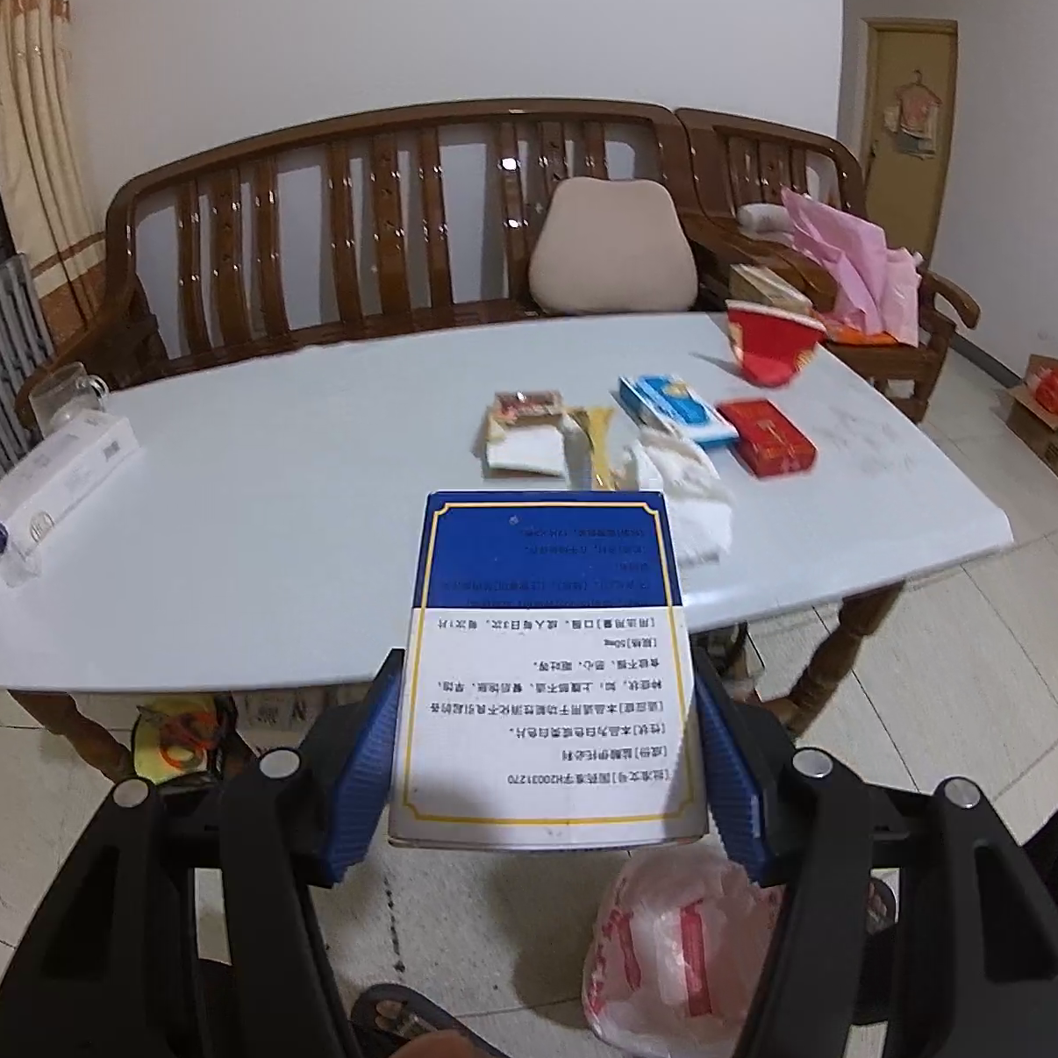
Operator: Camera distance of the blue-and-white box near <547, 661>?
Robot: approx. 10.5 cm
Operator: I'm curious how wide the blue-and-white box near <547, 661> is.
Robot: approx. 5.9 cm
